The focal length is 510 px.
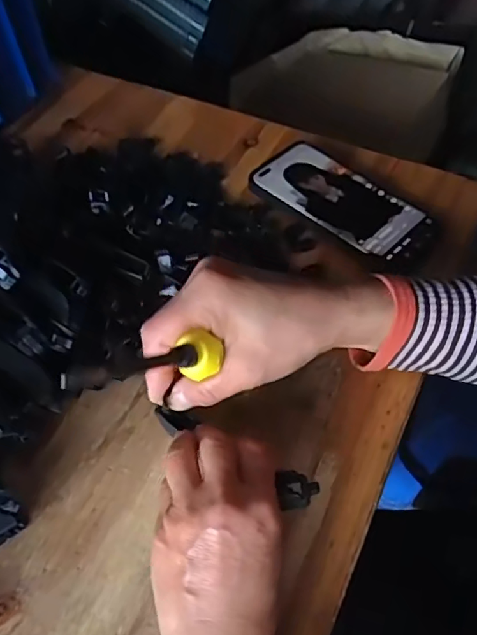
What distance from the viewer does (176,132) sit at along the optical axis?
0.559 m

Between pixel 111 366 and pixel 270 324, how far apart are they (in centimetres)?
14.7

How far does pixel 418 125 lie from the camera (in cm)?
101.4

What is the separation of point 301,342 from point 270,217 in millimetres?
216

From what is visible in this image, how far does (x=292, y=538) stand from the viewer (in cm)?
27.8

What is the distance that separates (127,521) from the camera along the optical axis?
0.968 feet

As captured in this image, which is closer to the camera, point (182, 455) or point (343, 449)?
point (182, 455)

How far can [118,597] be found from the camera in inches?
10.42

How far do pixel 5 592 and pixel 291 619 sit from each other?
0.536ft

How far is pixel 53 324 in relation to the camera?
0.350m

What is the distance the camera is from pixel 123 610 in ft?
0.851

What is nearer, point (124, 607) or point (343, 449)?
point (124, 607)

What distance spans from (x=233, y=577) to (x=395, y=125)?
3.243 feet

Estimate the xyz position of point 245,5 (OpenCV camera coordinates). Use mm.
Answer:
(28, -604, 1228)

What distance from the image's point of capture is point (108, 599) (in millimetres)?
264

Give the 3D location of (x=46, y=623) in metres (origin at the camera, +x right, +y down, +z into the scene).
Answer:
(-0.106, 0.171, 0.257)

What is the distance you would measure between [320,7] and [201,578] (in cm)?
184.0

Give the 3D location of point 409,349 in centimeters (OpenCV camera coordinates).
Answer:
(10.7, 2.5, 31.1)

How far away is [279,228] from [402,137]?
69.5 centimetres

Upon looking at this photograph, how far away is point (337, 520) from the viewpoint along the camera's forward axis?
284 mm
